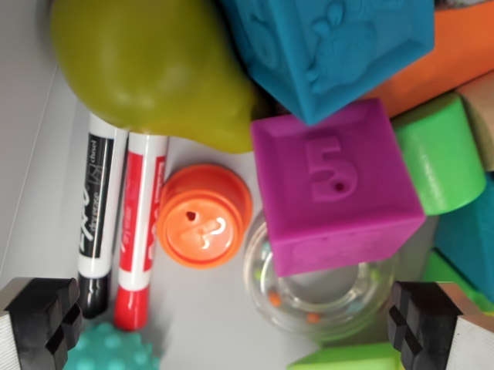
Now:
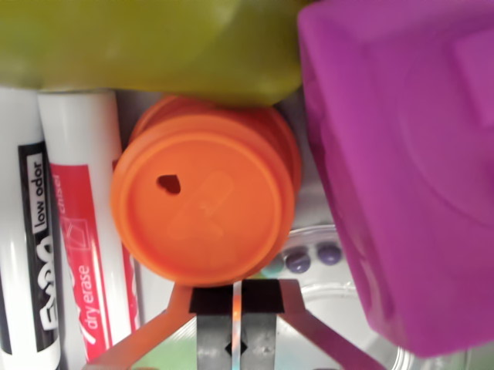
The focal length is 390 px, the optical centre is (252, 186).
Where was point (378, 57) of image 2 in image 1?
[279, 129]
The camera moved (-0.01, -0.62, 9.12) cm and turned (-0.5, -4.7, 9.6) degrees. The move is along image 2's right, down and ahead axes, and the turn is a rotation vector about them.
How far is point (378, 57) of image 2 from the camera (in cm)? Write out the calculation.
Same point in image 1: (279, 129)
Lens distortion: small
Corrected for the turn = (279, 129) rotated by (0.5, 4.7, -9.6) degrees = (301, 119)
Disparity in x = 301 − 378 = -77 px
Pixels from centre = 301 − 252 = 49 px
Depth = (focal length × move right − pixels from centre × move ahead) / disparity = (390 × (-0.01) − 49 × 9.12) / (-77) = (-3.9 − 446.88) / (-77) = -450.78 / (-77) = 5.9 cm
